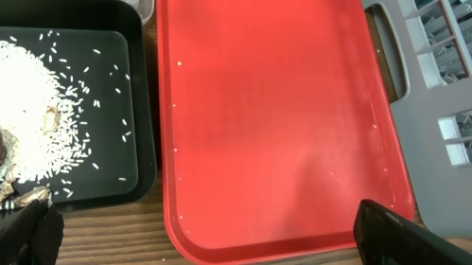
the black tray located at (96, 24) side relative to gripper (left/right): Left
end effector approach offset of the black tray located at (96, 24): 0.24 m
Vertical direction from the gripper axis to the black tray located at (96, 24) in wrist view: Up
